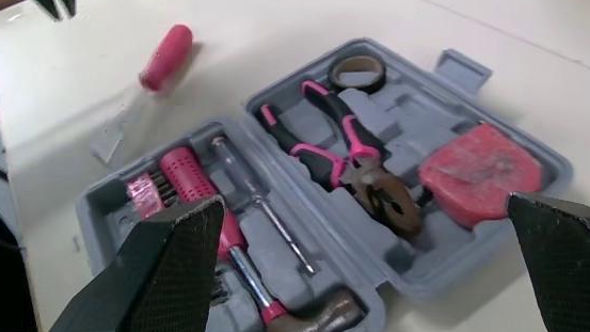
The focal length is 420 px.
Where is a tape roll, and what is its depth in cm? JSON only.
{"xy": [348, 73], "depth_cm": 32.7}
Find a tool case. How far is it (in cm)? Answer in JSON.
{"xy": [421, 109], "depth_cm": 28.6}
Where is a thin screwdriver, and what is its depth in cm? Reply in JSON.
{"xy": [239, 173], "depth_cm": 27.5}
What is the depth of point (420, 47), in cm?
35.3
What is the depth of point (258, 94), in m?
0.314
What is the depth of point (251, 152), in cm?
27.5
